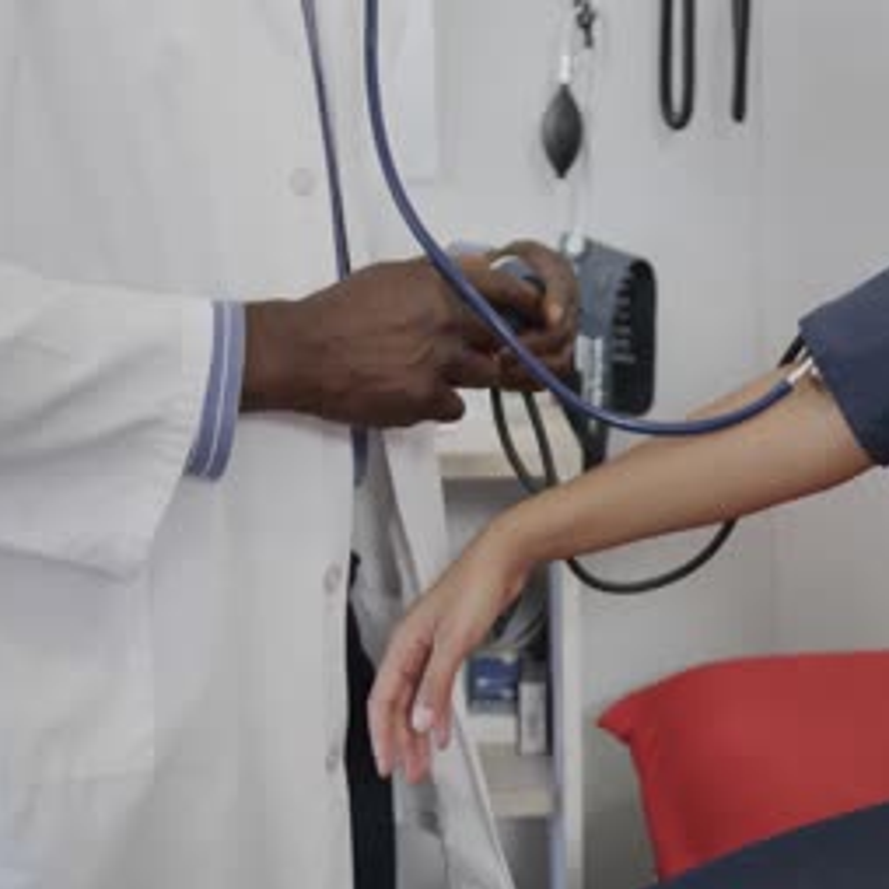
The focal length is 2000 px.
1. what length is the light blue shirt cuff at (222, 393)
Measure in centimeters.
about 9.3 centimetres
